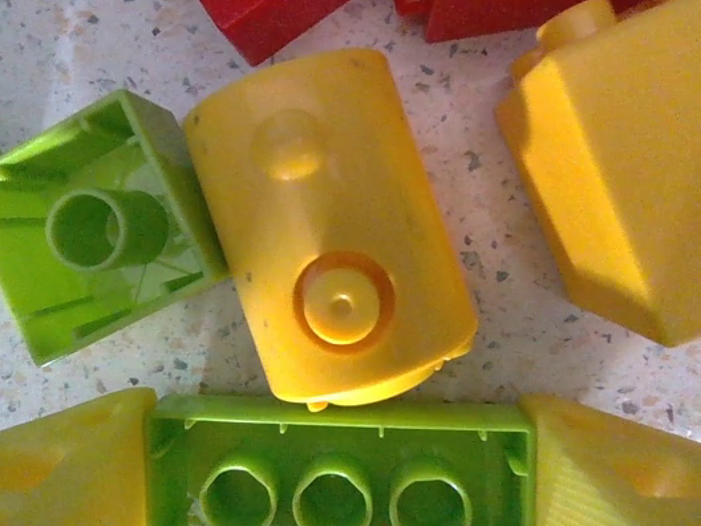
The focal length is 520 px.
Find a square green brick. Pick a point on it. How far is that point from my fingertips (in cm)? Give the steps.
Where the fingertips would meet: at (336, 421), depth ≈ 9.3 cm
Square green brick: at (88, 219), depth ≈ 8.4 cm
Forward = object depth - fingertip depth = 8.4 - 9.3 = -0.9 cm
Right of the fingertips ≈ -4.1 cm
Down from the fingertips ≈ -3.6 cm
Total distance = √(forward² + right² + down²) = √((-0.9)² + (-4.1)² + (-3.6)²) = 5.5 cm
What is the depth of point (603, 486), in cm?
6.2
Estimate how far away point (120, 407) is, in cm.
8.2
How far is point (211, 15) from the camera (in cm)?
7.8
